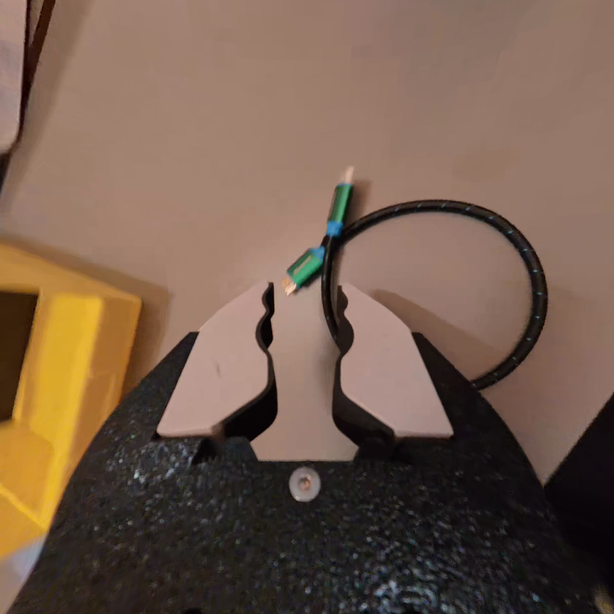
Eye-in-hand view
- The spot at (156, 52) is how far from the camera?
- Approx. 9.3 inches
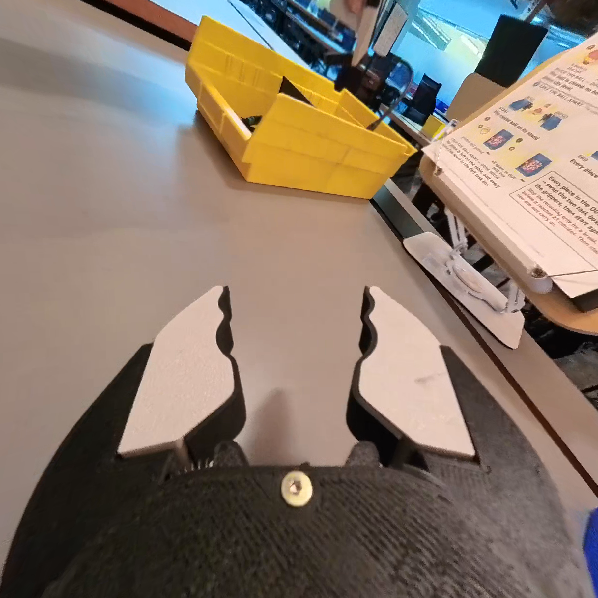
- The spot at (246, 303) is how far from the camera?
- Approx. 8.3 inches
